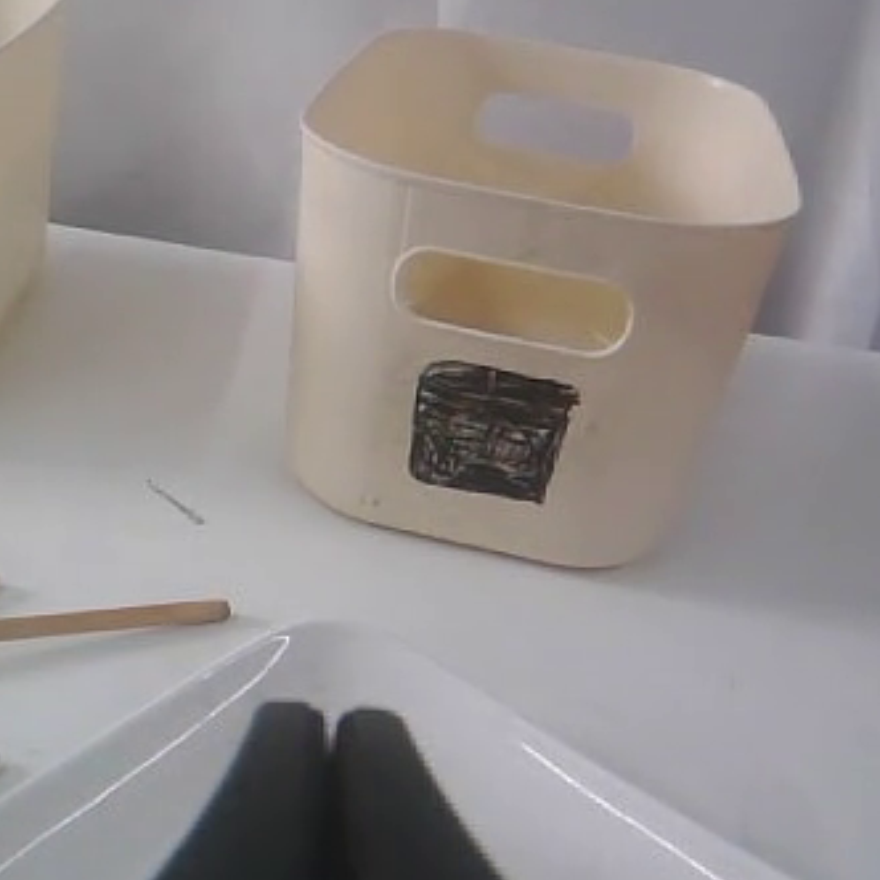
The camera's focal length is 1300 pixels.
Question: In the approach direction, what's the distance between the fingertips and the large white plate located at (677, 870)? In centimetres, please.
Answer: 18.6 cm.

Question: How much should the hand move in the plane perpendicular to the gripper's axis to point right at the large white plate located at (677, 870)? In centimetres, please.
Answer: Right by 9.6 cm / down by 15.7 cm.

